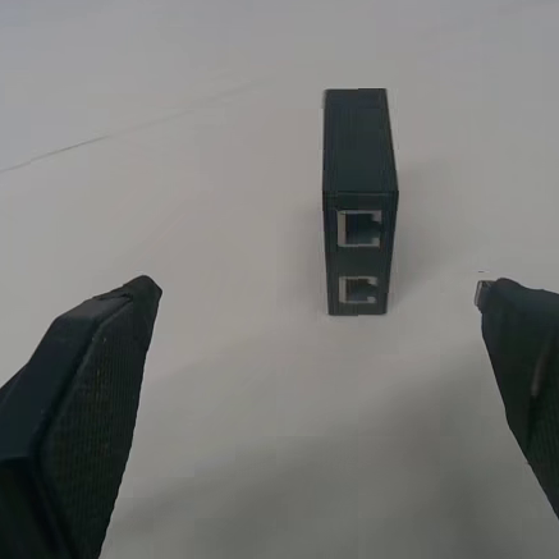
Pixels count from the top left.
Question: Tell me the distance between the camera and the box near (361, 200).
Answer: Roughly 12.5cm.

Question: Ignore everything else; how wide is the box near (361, 200)?
Answer: Roughly 1.9cm.

Question: Give me a length estimate for the box near (361, 200).
Answer: I make the box near (361, 200) about 6.8cm.

